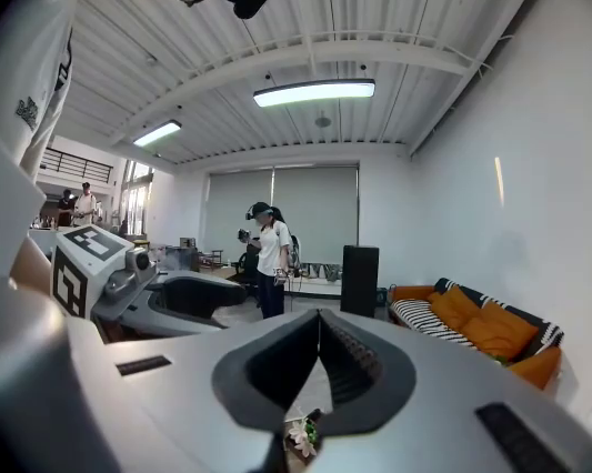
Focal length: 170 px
which farther the surface at (471, 268) or the surface at (218, 104) = surface at (218, 104)
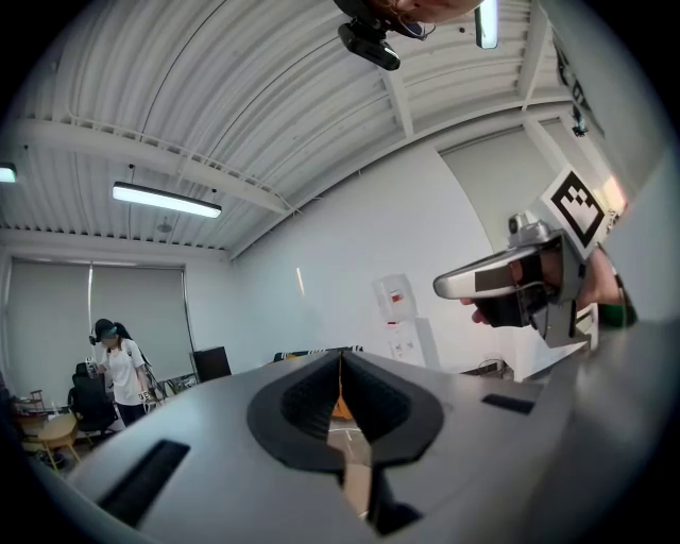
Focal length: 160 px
which farther the surface at (336, 191) or the surface at (238, 304) = surface at (238, 304)
